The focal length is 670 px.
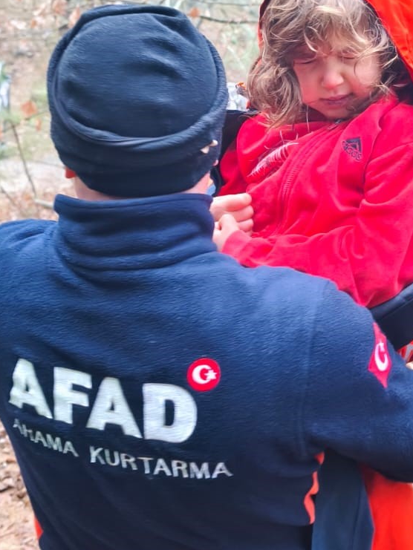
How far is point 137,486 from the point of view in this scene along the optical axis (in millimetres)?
1079

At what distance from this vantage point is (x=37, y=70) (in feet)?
68.2

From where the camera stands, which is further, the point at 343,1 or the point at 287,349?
the point at 343,1

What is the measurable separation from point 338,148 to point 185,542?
826 mm

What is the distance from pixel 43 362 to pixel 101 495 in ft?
0.75

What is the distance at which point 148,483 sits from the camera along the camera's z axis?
107 centimetres

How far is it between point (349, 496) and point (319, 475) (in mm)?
70

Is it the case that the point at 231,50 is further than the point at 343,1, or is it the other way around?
the point at 231,50

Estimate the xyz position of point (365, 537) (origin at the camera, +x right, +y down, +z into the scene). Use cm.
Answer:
(29, 47, 126)

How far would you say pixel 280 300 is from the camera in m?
0.99

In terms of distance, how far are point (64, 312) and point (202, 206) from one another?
9.9 inches

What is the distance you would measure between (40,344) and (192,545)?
0.39 m

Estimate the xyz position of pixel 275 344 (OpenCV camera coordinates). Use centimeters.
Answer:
(10, 10, 96)

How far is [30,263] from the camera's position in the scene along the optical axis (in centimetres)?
109

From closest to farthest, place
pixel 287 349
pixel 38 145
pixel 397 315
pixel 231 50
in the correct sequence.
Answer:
1. pixel 287 349
2. pixel 397 315
3. pixel 231 50
4. pixel 38 145

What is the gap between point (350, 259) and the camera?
50.3 inches

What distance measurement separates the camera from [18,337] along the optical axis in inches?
42.6

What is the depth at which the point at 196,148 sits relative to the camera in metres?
1.00

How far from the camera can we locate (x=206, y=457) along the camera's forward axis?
3.33ft

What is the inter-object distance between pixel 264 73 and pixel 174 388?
0.97m

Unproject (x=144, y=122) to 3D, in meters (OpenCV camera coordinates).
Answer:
(-0.09, -0.22, 0.97)

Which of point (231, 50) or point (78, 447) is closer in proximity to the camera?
point (78, 447)

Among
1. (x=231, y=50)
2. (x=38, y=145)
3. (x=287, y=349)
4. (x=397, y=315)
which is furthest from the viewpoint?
(x=38, y=145)
